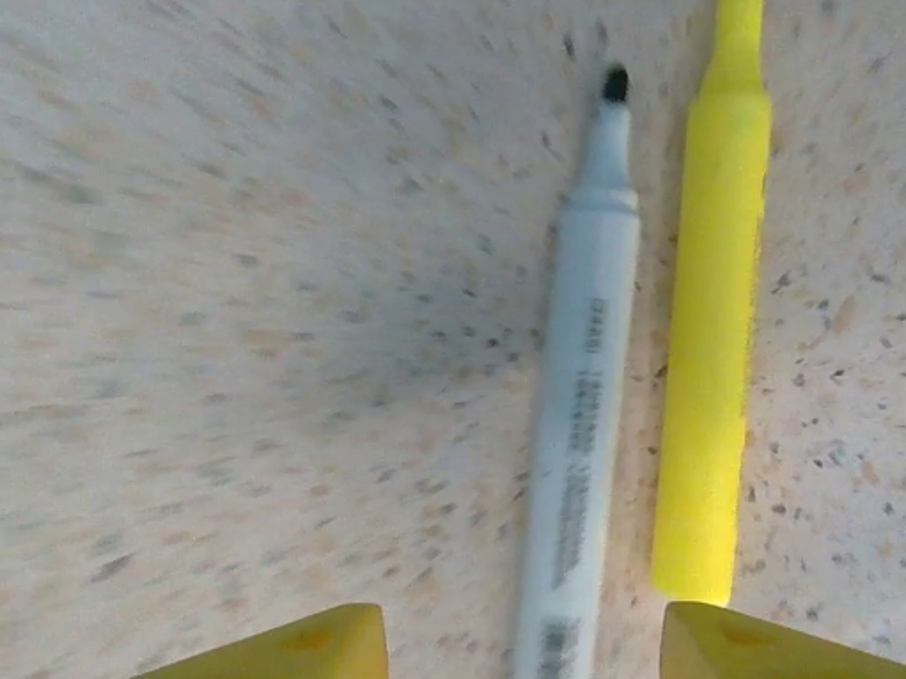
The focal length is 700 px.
As seen in the photo, from the gripper the yellow highlighter barrel @ [715, 339] is off to the right.
Moving the yellow highlighter barrel @ [715, 339] over to the grey pen barrel @ [573, 499] requires a horizontal shift in the frame to the left.
The grey pen barrel @ [573, 499] is the target; the vertical direction the yellow highlighter barrel @ [715, 339] needs to travel in the image is down.
